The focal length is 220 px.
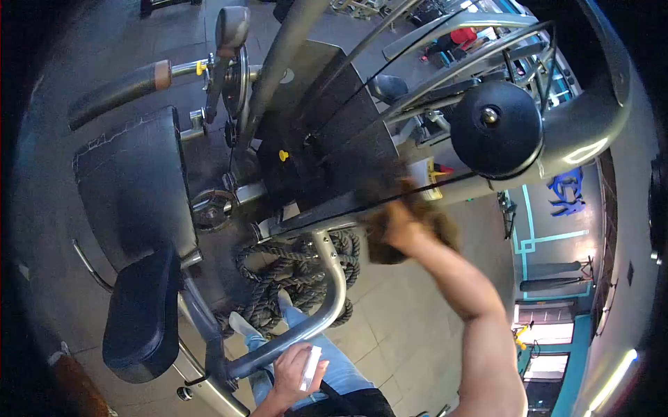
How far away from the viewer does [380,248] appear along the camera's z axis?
436 millimetres

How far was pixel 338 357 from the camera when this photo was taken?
577mm

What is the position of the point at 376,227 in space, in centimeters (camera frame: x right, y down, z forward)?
(6.7, 3.4, 36.9)

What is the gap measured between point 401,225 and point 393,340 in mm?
1765

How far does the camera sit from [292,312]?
99.0 cm

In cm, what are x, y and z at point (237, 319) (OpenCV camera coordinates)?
(-55.9, 62.3, 99.0)

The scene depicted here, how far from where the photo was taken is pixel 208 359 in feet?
2.129

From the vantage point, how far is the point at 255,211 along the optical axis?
1154mm

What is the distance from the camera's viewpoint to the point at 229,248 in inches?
43.72

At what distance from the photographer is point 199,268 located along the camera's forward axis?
994 mm

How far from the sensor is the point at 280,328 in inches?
42.15

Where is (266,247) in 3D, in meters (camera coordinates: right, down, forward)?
(-0.410, 0.229, 1.174)

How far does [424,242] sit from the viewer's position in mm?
329
